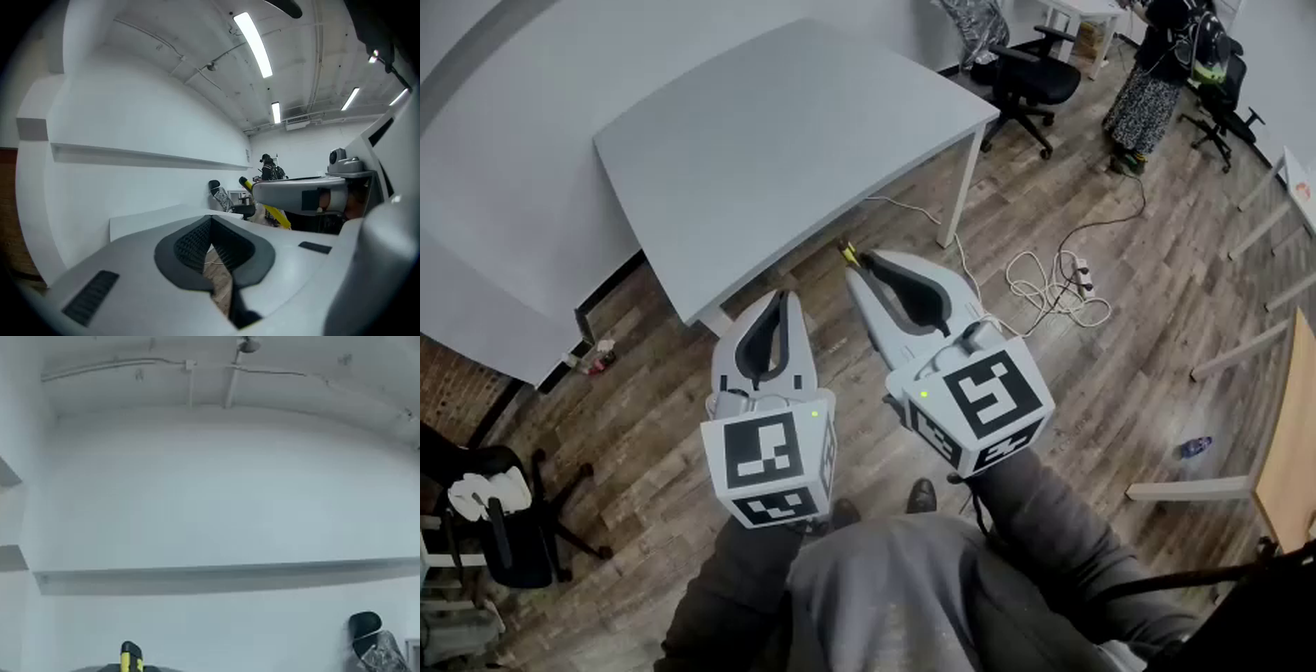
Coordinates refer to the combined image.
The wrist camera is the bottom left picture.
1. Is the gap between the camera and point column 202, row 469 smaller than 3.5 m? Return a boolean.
true
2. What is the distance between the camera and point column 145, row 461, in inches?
Point column 145, row 461 sits about 62.5 in away.
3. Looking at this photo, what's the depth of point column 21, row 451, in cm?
Depth: 115.9 cm.
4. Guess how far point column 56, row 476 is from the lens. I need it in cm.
Its depth is about 138.7 cm.
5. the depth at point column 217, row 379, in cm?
Close to 190.1 cm.
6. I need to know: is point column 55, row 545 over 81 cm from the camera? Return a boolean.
true
